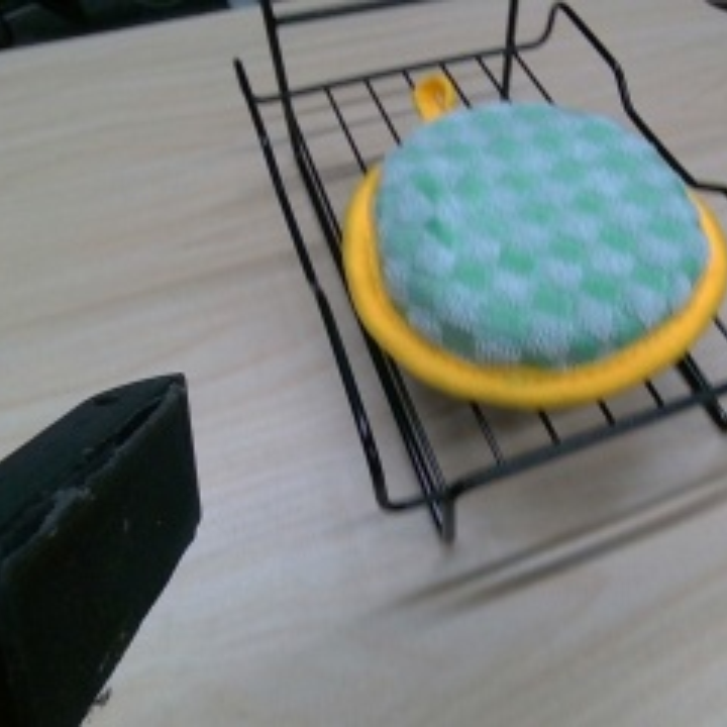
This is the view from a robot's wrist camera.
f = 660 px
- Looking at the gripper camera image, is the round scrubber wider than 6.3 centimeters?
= Yes.
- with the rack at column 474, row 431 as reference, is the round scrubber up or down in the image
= up
